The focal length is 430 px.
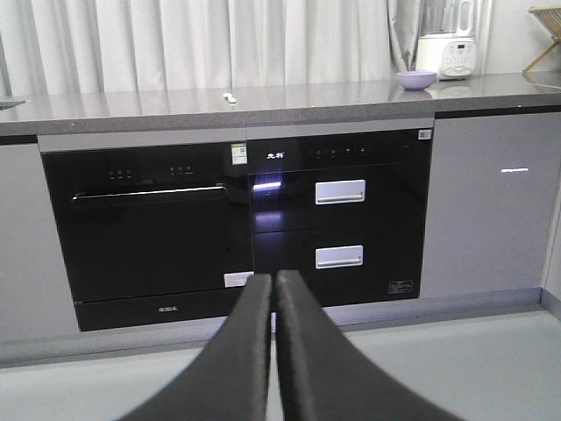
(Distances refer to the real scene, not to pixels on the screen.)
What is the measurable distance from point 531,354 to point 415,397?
173.0cm

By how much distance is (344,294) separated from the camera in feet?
5.087

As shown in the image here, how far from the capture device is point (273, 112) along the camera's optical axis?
1274 mm

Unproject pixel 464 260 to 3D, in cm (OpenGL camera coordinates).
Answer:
(68.5, -23.8, -157.2)

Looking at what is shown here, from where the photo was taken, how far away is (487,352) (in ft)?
4.955

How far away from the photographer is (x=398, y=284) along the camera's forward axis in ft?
5.128

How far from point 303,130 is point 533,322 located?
115.0 cm

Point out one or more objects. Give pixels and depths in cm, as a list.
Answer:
- black built-in oven (144, 228): 135.3 cm
- white blender (447, 44): 168.9 cm
- spoon (230, 97): 148.2 cm
- lavender bowl (416, 79): 147.1 cm

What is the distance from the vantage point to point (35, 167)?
4.107 feet

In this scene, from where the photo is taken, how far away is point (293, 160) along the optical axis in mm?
1347

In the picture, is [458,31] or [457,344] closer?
[457,344]

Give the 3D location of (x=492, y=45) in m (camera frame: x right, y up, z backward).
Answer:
(0.960, 0.646, -1.921)

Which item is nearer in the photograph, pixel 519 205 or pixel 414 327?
pixel 519 205

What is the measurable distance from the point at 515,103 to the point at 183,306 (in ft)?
4.056

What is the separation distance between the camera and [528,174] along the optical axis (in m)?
1.454

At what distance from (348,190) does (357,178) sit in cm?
4.8

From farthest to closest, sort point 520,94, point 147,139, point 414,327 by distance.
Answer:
point 414,327
point 520,94
point 147,139

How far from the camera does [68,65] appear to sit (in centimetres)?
180.3
